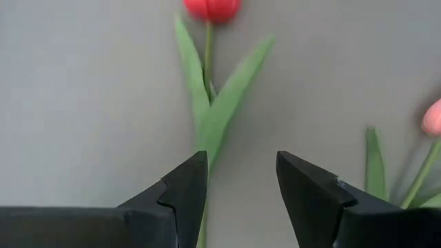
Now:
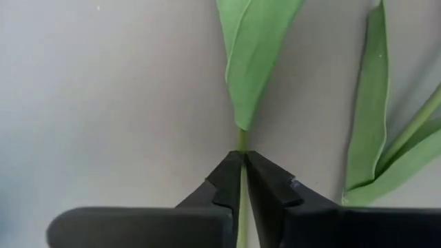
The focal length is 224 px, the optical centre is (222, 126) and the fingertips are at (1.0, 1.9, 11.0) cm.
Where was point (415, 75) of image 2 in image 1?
[404, 163]
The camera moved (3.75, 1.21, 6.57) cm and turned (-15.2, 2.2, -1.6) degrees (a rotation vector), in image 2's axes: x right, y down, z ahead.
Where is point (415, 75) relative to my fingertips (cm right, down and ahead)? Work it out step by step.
Same point in image 1: (404, 163)
Lens distortion: small
Corrected for the turn = (404, 163) rotated by (15.2, -2.2, 1.6) degrees = (388, 108)
Parallax in y = 108 - 75 = 33 px
Pixels from centre = 108 - 126 = -18 px
Depth = (focal length · move down - pixels from centre · move ahead) / parallax = (224 · 1.21 - (-18) · 6.57) / 33 = (271.04 - (-118.26)) / 33 = 389.3 / 33 = 11.8 cm
Right of the camera ≈ 10.4 cm
Down from the camera ≈ -2.7 cm
From the fingertips = (right, down, depth) - fingertips = (10.4, -2.7, 11.8) - (1.0, 1.9, 11.0) = (9.4, -4.6, 0.8) cm
Would closing now pinch that exact spot? no
